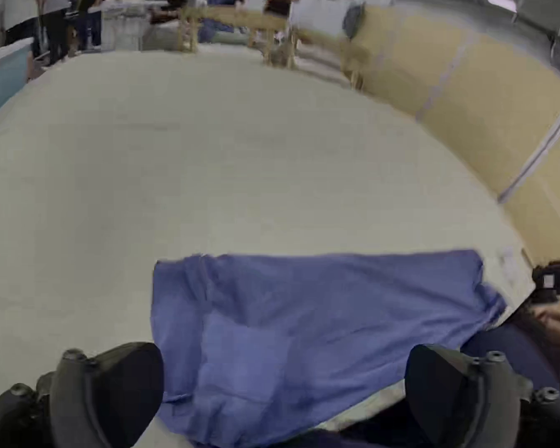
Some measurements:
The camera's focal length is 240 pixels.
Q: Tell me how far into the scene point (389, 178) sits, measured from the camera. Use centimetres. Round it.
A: 51 cm
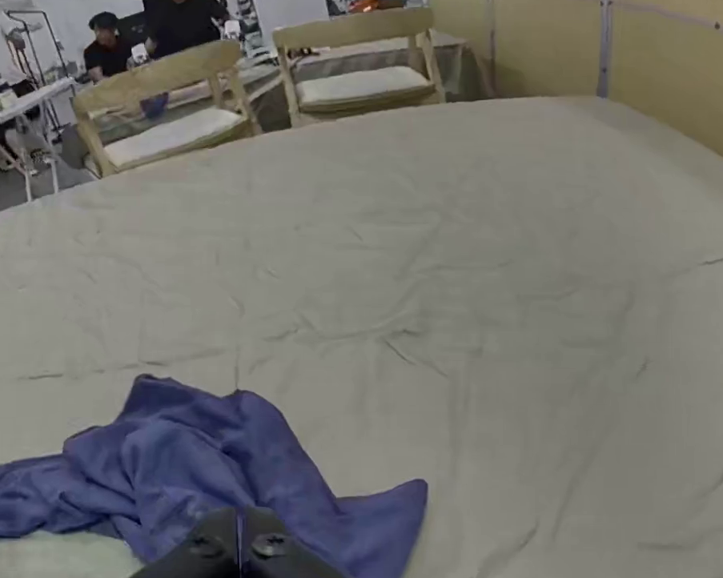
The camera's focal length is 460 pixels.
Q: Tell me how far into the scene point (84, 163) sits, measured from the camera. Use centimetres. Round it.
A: 189 cm
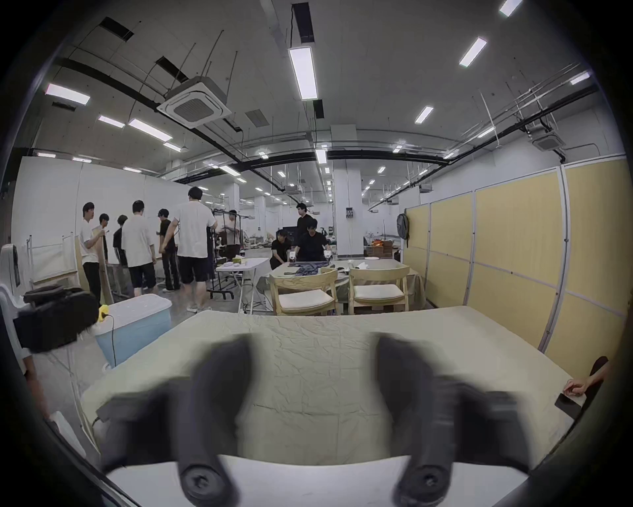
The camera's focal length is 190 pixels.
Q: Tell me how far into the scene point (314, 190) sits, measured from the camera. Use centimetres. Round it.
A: 785 cm
